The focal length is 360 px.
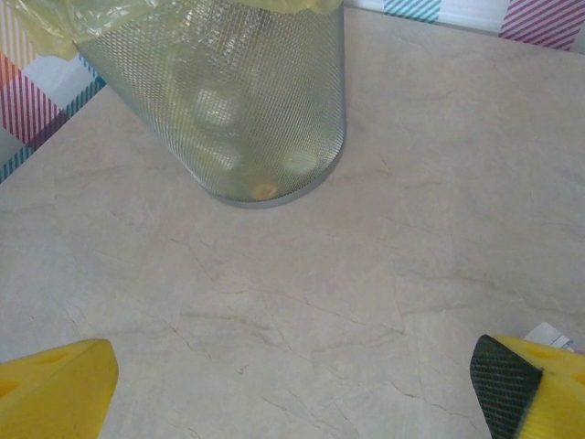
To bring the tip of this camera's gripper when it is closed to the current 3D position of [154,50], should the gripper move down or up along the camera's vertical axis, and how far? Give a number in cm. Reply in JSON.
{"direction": "up", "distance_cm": 14.2}

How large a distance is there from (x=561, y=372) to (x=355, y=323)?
293mm

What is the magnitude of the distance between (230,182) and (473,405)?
1.015ft

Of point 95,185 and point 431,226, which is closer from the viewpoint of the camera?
point 431,226

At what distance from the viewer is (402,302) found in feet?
1.157

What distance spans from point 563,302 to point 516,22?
0.374 m

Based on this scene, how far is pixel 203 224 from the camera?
448 mm

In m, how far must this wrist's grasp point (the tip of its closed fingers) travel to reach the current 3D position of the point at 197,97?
0.231

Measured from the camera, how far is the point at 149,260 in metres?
0.440

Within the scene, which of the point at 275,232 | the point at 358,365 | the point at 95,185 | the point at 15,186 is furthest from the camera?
the point at 15,186

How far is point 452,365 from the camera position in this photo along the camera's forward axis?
31.8cm

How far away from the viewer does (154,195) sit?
488 mm

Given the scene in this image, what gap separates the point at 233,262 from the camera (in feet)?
1.357

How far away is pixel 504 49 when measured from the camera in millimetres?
476

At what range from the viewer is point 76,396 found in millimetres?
77

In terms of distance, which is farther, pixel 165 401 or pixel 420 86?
pixel 420 86

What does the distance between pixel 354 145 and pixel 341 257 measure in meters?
0.152

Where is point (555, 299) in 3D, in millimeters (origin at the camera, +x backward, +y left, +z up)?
(-325, -244, -72)

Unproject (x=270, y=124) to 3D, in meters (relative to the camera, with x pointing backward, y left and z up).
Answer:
(-0.316, 0.016, 0.084)

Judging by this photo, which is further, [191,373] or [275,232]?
[275,232]

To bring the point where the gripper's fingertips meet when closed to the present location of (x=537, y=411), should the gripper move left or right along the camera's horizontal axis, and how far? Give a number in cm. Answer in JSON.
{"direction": "right", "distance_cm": 4.8}

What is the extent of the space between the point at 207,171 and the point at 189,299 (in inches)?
5.71

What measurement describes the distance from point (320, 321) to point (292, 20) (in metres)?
0.267

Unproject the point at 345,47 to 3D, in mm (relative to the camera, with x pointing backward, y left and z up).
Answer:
(-548, -89, 266)

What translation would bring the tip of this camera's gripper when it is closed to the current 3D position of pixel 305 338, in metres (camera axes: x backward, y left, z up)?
(-0.263, -0.016, -0.082)

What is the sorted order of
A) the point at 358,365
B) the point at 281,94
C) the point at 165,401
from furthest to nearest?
the point at 165,401
the point at 358,365
the point at 281,94

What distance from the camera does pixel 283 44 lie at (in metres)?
0.257
